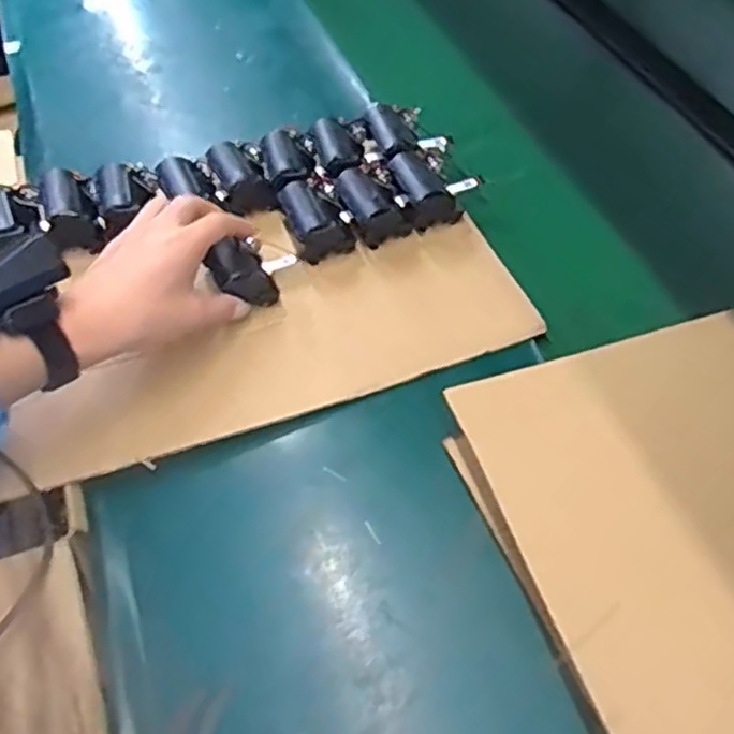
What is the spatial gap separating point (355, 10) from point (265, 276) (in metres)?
0.631

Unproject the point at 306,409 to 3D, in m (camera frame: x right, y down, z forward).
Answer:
(-0.046, 0.032, 0.565)

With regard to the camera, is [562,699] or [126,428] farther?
[126,428]

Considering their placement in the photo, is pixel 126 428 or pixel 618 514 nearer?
pixel 618 514

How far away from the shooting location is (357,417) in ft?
1.832

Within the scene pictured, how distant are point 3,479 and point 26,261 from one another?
15.1 cm

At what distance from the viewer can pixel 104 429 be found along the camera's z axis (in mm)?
538

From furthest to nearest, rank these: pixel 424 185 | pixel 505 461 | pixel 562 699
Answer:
pixel 424 185 > pixel 505 461 > pixel 562 699

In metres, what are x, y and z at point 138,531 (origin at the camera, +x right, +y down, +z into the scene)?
(-0.155, 0.112, 0.510)

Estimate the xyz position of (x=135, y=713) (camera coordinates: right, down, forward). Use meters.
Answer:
(-0.137, 0.206, 0.447)

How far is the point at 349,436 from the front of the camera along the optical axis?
549 millimetres

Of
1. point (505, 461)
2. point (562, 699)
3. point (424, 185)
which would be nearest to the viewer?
point (562, 699)

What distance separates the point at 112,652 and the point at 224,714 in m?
0.079

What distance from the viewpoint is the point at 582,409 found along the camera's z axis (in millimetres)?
480

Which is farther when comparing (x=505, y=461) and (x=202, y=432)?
(x=202, y=432)

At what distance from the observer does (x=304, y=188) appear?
64.9 centimetres

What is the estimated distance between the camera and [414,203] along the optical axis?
25.26 inches

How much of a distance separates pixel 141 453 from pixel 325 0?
0.791 metres

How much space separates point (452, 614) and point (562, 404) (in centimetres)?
15.0

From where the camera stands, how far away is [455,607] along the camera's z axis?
0.465m

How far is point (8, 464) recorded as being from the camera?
51.2 centimetres

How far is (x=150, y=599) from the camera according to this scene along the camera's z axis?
485 millimetres

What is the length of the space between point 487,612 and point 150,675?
209 mm
